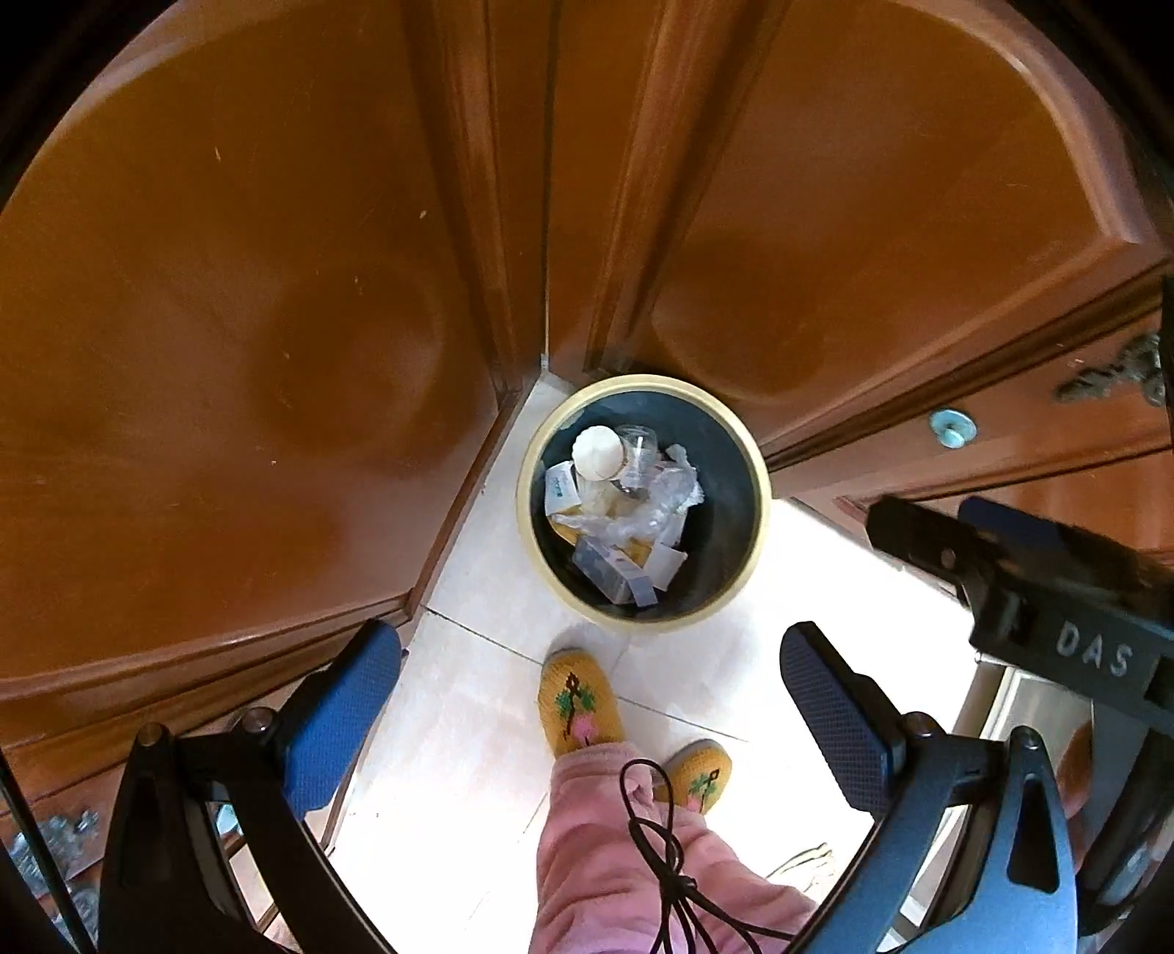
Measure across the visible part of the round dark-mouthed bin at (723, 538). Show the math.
Actual size ~ 24.5 cm
Opposite edges: (518, 487), (766, 517)
Size in the image = sqrt((766 - 518)**2 + (517 - 487)**2) = 250 px
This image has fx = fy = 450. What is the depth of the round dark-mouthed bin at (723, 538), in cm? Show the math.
Distance = focal length * actual size / size in the image = 450 * 24.5 / 250 = 44.1 cm
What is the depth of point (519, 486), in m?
0.42
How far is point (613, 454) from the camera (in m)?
0.50
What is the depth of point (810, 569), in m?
0.64
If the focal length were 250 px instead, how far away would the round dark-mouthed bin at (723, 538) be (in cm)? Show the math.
Distance = focal length * actual size / size in the image = 250 * 24.5 / 250 = 24.5 cm
